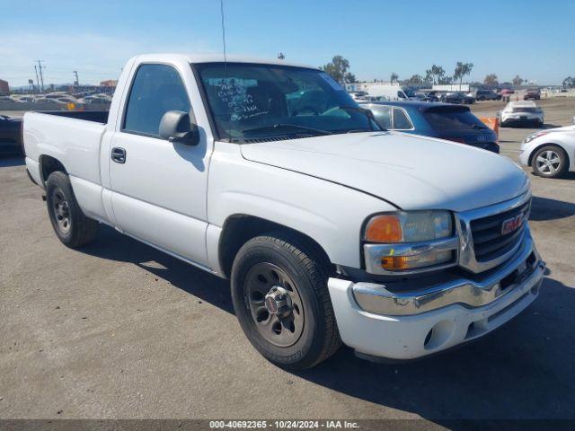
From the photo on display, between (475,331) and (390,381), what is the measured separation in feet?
2.15

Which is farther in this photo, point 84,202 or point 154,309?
point 84,202

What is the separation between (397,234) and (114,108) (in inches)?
117

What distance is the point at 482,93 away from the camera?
215ft

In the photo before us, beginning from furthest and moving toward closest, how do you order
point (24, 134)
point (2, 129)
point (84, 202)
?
point (2, 129) > point (24, 134) > point (84, 202)

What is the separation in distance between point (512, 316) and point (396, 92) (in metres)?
42.1

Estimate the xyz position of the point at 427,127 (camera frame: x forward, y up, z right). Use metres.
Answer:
(7.08, 1.28, 2.04)

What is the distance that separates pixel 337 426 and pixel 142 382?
4.11 ft

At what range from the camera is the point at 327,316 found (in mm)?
2732

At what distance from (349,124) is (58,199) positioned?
3.47 meters

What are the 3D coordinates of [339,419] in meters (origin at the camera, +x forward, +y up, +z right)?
(2.69, -1.14, 0.29)

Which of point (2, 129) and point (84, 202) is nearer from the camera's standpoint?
point (84, 202)

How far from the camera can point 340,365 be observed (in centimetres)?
322

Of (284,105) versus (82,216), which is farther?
(82,216)

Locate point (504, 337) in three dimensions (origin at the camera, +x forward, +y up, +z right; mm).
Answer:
(3502, -880, 1569)

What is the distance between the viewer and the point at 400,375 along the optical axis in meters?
3.09

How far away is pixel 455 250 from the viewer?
2566mm

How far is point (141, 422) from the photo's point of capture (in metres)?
2.67

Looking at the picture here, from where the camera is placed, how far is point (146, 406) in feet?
9.21

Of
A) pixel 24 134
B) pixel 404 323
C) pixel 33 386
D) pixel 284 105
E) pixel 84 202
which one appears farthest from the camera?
pixel 24 134

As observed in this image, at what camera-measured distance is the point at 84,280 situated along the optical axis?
464 centimetres

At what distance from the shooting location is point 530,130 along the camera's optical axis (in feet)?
71.7

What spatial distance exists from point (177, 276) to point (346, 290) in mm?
2593
